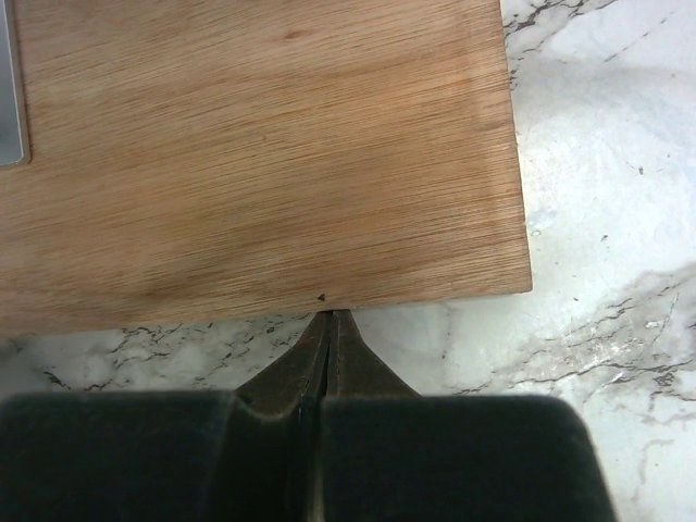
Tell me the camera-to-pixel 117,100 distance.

About 14.8 centimeters.

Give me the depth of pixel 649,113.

About 13.4 centimeters.

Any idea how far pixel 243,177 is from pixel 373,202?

About 4.4 centimeters.

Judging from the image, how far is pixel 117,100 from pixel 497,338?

About 15.5 centimeters.

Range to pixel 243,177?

About 14.1 centimeters.

